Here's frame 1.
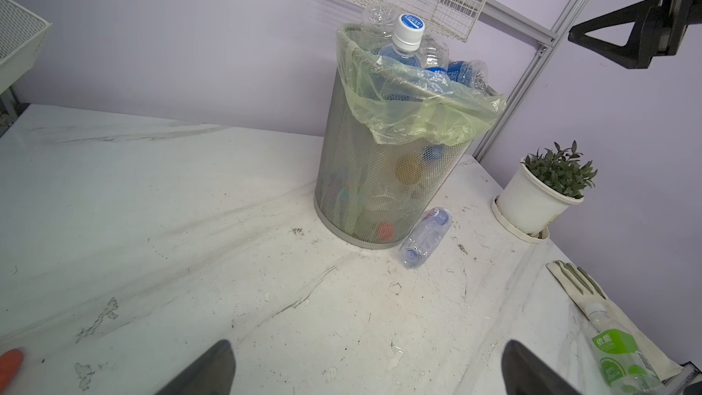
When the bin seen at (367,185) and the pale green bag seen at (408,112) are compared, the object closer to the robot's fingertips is the pale green bag.
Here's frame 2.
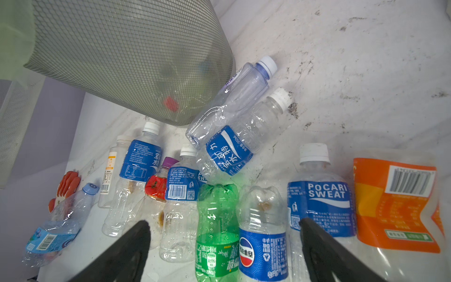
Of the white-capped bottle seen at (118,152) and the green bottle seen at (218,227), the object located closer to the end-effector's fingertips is the green bottle.
